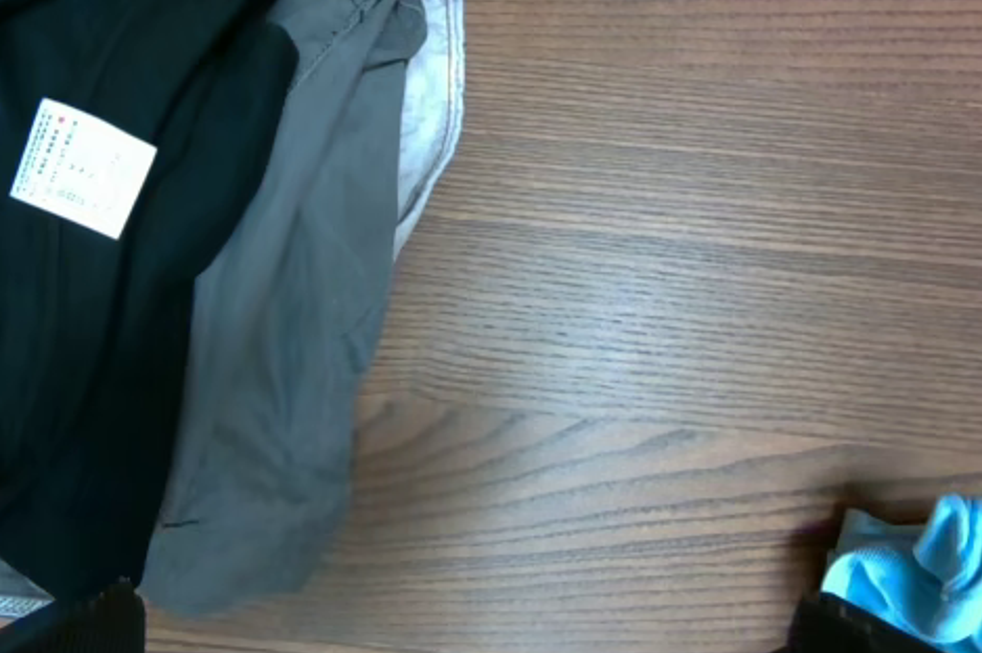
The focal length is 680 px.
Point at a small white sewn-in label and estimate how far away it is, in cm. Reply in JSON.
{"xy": [82, 172], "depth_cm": 17.3}
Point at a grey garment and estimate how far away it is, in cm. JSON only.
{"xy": [292, 289], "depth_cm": 23.9}
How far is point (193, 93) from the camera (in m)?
0.185
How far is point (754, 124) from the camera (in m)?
0.327
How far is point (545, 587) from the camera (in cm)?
33.3
